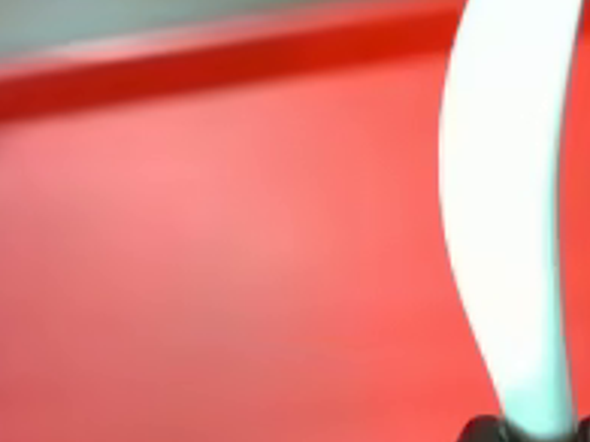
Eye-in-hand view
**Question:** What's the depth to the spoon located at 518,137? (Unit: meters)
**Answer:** 0.10m

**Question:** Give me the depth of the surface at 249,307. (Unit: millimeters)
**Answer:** 253mm

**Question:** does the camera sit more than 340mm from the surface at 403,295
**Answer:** No

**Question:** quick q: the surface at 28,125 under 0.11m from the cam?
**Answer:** No

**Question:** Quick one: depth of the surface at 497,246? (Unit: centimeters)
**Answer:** 10cm

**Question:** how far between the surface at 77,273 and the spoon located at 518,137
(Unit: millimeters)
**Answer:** 195mm

